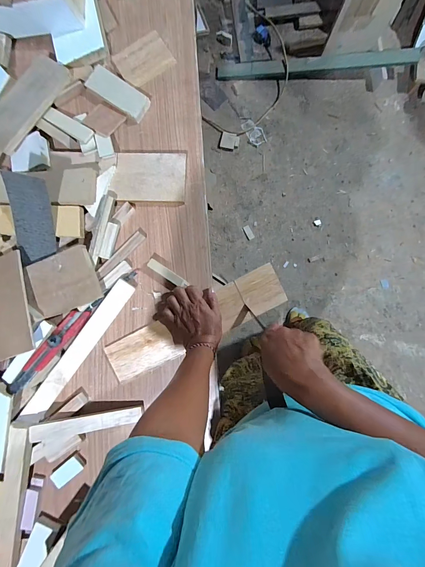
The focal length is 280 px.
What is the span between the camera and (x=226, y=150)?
1268 mm

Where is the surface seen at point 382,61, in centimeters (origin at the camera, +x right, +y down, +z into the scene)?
(74.5, -97.6, 122.9)

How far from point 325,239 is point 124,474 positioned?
1.240 meters

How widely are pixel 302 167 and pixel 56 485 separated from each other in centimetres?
136.4

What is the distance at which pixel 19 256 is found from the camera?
483 mm

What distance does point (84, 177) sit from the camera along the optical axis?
47.7 cm

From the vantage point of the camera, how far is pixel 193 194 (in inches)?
20.12

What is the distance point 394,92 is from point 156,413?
1.655 m

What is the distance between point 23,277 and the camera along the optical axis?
480mm

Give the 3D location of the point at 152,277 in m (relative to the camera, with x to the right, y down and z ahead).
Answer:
(-0.108, -0.010, 0.509)

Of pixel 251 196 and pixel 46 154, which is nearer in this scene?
pixel 46 154

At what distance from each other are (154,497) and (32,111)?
0.611m

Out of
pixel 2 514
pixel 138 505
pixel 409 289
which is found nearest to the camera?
pixel 138 505

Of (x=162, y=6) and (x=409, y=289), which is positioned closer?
(x=162, y=6)

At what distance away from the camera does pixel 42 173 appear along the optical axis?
0.504 m

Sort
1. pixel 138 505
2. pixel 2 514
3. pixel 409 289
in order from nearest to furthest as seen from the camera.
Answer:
pixel 138 505 < pixel 2 514 < pixel 409 289

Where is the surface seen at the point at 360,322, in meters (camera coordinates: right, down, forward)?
(0.639, 0.168, 1.211)

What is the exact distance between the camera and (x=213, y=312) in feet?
1.548

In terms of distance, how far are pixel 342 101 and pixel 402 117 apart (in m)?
0.288

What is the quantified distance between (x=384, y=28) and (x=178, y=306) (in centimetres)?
147.7

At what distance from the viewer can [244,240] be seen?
126.1cm

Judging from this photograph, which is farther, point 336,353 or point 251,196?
point 251,196

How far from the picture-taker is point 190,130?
1.694 ft
